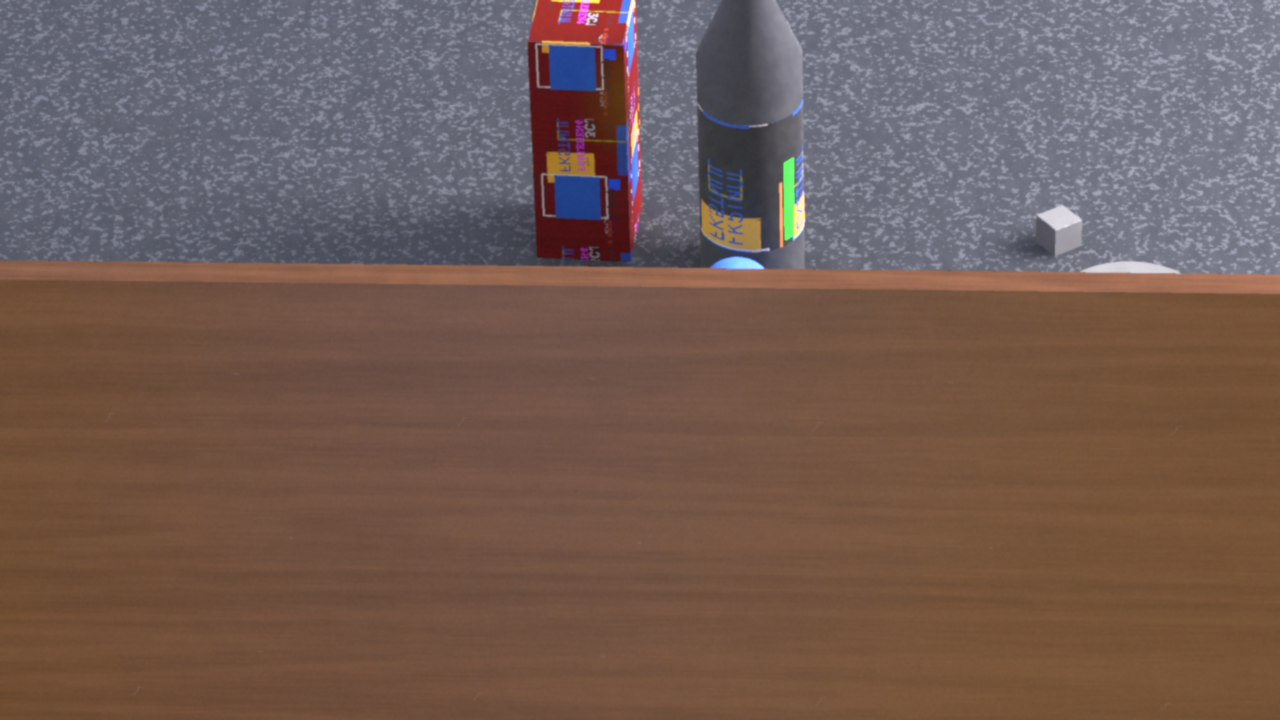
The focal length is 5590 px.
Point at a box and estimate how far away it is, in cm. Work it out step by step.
Position in the image: (585, 128)
Opposite edges: (531, 132), (639, 129)
Size in pixels = sqrt((639 - 531)^2 + (132 - 129)^2) = 108 px
Physical size ≈ 8.1 cm
Depth = focal length * physical size / size in pixels = 5590 * 8.1 / 108 = 419.2 cm
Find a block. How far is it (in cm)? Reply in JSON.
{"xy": [1058, 230], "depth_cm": 407.9}
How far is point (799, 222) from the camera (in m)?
4.05
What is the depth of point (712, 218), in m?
4.03
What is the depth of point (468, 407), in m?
3.38
